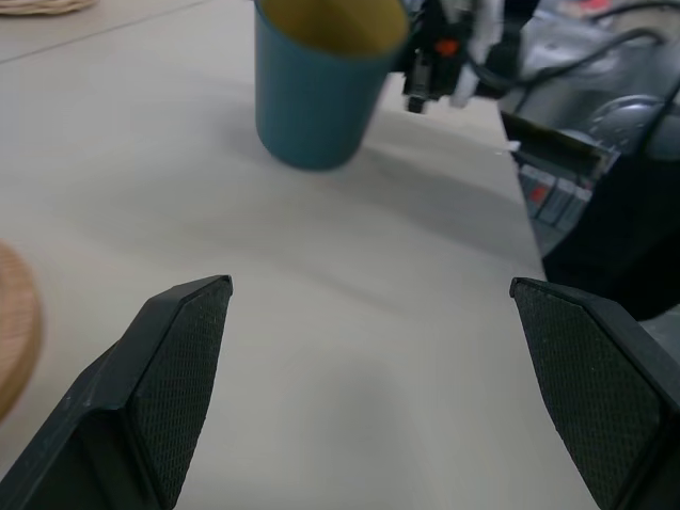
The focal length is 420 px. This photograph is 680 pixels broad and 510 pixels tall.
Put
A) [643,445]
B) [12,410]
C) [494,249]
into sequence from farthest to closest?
[494,249] → [12,410] → [643,445]

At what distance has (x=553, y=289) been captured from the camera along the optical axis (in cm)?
8.6

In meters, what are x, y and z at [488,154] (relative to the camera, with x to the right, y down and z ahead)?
(0.130, -0.089, 0.369)

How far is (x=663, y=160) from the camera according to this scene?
29.7cm

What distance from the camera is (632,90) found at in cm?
27.9

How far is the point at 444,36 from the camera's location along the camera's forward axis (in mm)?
271

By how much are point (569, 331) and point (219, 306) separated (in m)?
0.07

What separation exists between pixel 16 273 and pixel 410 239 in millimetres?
192

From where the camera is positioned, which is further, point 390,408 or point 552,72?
point 552,72

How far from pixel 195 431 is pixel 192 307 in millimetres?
23

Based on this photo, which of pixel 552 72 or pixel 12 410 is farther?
pixel 552 72

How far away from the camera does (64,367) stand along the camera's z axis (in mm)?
148

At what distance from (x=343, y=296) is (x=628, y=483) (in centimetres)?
15.0

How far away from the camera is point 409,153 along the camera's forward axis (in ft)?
1.09

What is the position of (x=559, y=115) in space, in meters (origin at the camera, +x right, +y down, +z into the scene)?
(0.159, -0.101, 0.303)

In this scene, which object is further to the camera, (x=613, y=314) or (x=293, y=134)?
(x=293, y=134)

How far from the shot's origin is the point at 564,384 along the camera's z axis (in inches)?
3.15

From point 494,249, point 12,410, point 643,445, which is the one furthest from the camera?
point 494,249

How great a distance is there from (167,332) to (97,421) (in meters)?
0.02

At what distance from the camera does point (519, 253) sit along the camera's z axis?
0.873 feet

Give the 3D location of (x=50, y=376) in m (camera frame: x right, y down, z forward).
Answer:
(-0.101, 0.043, 0.145)

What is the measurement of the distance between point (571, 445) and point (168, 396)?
0.07m

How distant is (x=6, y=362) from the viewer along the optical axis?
137 mm
